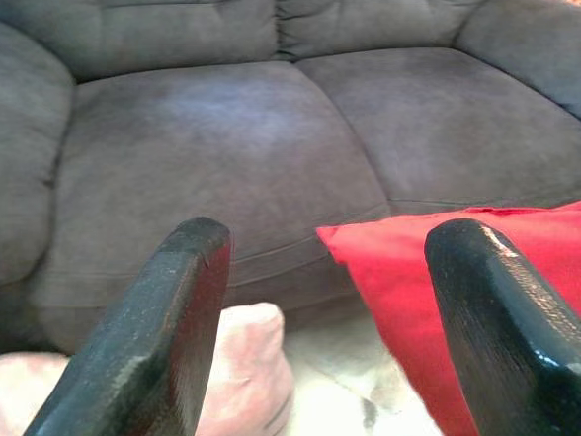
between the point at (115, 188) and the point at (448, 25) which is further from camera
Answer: the point at (448, 25)
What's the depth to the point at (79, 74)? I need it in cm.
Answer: 80.2 cm
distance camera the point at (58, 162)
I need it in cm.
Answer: 58.6 cm
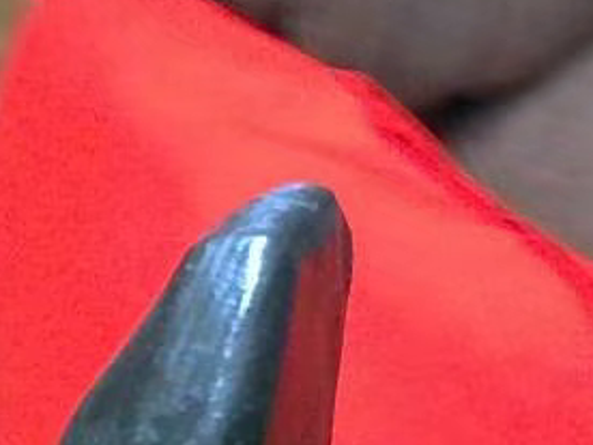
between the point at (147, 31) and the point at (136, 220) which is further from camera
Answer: the point at (147, 31)
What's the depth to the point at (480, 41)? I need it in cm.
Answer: 26.9 cm
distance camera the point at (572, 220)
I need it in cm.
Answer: 25.7 cm
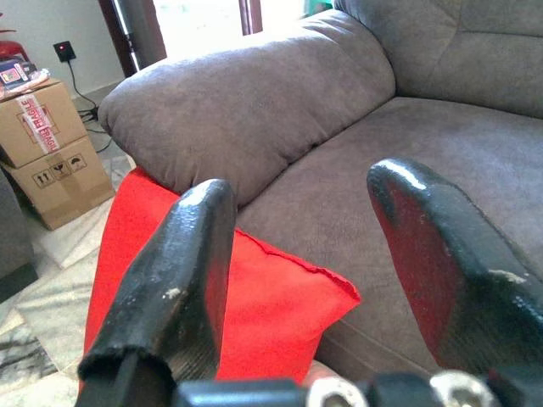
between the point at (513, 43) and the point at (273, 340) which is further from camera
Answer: the point at (513, 43)
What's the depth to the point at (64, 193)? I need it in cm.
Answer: 110.1 cm
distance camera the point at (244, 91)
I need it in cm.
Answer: 49.4 cm
